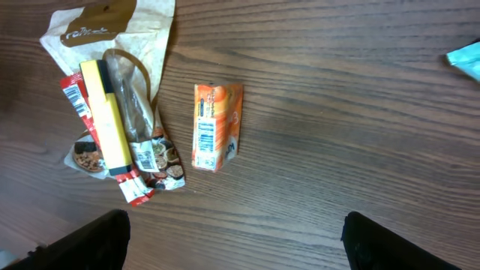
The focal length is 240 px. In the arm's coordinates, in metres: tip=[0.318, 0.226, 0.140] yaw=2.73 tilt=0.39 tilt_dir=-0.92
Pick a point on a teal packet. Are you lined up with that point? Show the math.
Teal packet: at (463, 57)
Going straight down, the gripper lands at: (292, 135)
Error right in the image ≈ 0.111 m
Error up in the image ≈ 0.068 m
Image right, in the arm's axes = (cos(yaw), sin(yaw)) = (cos(2.73), sin(2.73)) = (-0.916, 0.400)
Image up, in the arm's axes = (-sin(yaw), cos(yaw)) = (-0.400, -0.916)
Move = error right · image right + error up · image up = 0.111 · (-0.916, 0.400) + 0.068 · (-0.400, -0.916) = (-0.129, -0.018) m
New position = tip + move = (0.318, 0.226) + (-0.129, -0.018) = (0.189, 0.208) m
Distance to move = √((-0.129)² + (-0.018)²) = 0.130 m
Lined up (within 0.02 m)? 0.130 ≥ 0.02, so no
